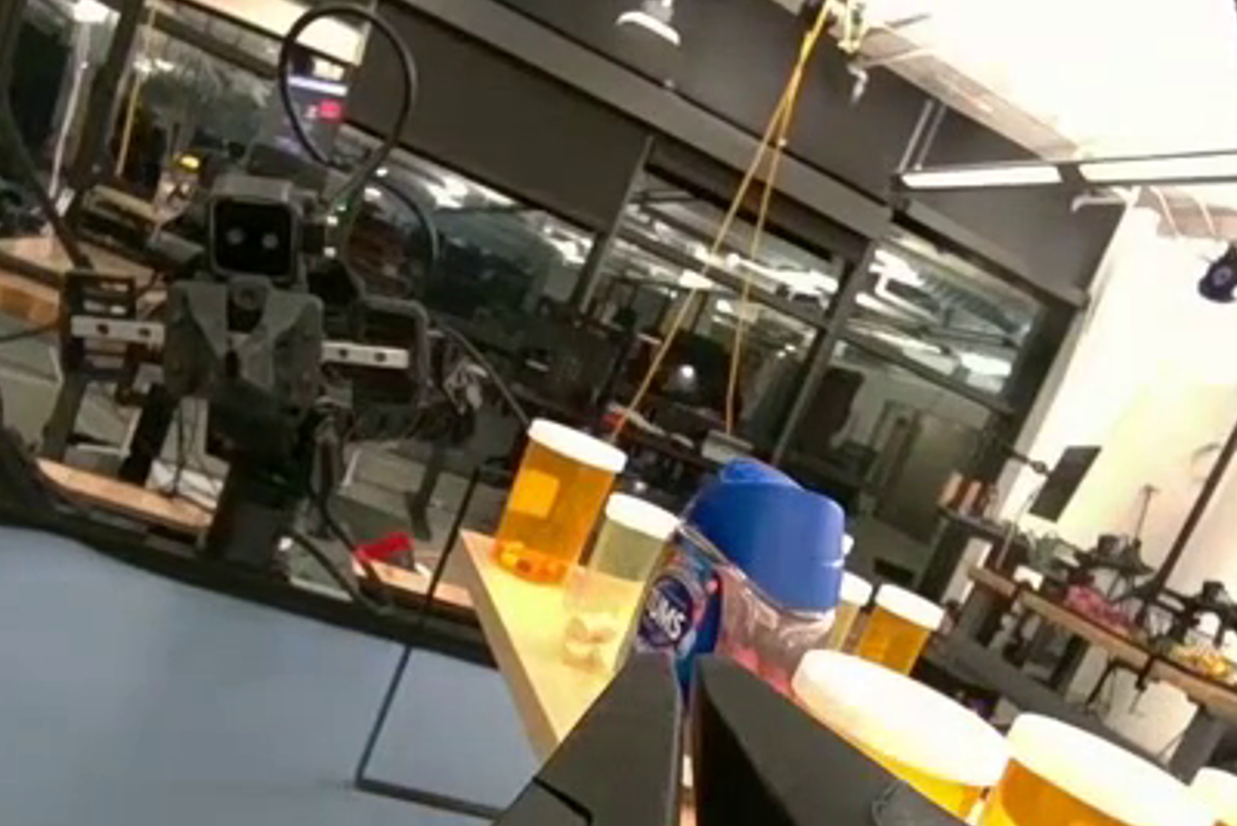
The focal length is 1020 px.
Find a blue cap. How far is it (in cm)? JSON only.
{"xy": [774, 527], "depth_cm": 29.5}
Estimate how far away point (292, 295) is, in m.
0.542
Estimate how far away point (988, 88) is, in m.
3.959
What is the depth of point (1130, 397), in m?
3.897
